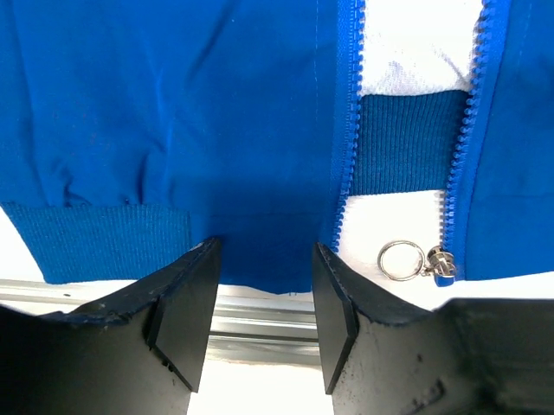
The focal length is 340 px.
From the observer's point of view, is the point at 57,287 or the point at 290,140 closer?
the point at 290,140

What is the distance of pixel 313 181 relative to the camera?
0.461ft

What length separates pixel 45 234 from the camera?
150 millimetres

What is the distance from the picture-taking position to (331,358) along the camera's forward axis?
0.291 ft

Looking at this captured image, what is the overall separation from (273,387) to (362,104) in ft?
0.496

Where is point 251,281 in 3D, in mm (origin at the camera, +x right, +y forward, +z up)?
(-12, 163, -34)

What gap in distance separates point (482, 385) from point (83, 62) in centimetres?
14.3

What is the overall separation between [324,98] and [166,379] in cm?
10.5

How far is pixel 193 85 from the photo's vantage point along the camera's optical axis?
0.396 feet

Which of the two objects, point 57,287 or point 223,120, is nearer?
point 223,120

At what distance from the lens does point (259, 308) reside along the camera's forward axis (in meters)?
0.171

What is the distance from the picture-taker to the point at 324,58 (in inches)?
4.80

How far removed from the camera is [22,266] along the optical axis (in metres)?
0.163

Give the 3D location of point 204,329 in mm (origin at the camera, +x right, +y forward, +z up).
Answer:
(-26, 123, -43)

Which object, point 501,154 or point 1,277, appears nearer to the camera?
point 501,154

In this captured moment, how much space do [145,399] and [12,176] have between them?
115 mm

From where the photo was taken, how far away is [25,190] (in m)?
0.140
